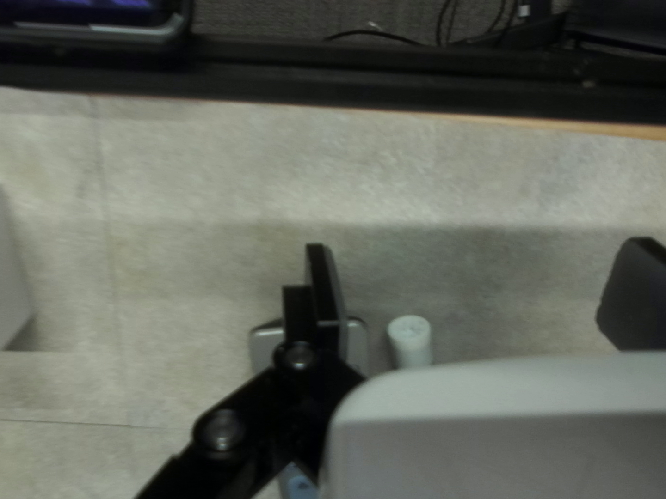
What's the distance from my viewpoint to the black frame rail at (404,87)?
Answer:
17.9 centimeters
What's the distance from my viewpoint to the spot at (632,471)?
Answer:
6.8 centimeters
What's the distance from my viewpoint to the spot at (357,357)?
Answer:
22.2 centimeters
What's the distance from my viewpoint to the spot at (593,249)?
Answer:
21.5 centimeters
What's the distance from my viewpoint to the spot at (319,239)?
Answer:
20.5 centimeters
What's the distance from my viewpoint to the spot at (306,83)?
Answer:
17.6 centimeters
